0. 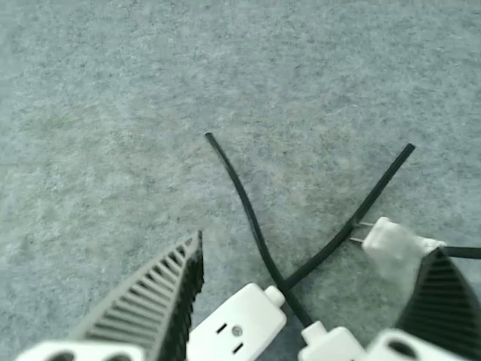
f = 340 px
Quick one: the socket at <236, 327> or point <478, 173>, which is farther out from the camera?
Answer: Point <478, 173>.
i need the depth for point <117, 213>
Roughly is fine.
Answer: 23 centimetres.
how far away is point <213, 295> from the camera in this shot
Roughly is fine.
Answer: 20 centimetres.
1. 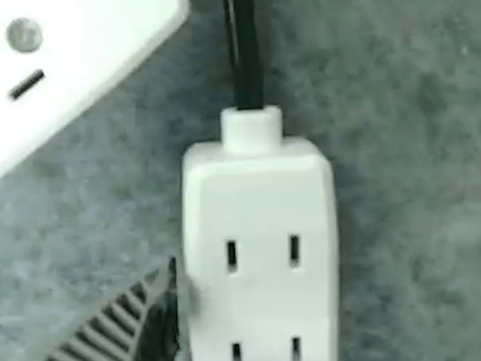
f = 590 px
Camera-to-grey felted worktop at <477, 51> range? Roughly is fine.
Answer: 12 centimetres.
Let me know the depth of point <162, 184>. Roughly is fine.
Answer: 12 centimetres.
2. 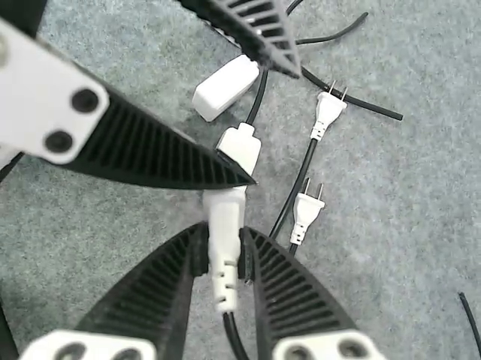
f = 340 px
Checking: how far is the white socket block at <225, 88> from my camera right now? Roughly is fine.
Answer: 23 centimetres.
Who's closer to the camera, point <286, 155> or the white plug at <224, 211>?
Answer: The white plug at <224, 211>.
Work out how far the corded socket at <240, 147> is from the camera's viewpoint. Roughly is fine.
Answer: 24 centimetres.
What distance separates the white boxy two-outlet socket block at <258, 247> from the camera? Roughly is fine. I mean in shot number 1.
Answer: 11 centimetres.
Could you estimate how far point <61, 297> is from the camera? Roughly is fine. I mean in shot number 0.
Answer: 20 centimetres.
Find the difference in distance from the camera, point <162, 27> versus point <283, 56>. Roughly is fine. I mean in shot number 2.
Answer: 16 centimetres.
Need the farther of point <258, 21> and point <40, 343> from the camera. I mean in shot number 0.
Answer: Point <258, 21>.
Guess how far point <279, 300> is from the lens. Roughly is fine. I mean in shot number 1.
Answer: 11 centimetres.
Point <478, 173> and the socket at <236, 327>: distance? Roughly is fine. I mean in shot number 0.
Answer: 19 centimetres.
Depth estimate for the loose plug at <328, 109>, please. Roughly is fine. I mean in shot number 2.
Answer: 28 centimetres.
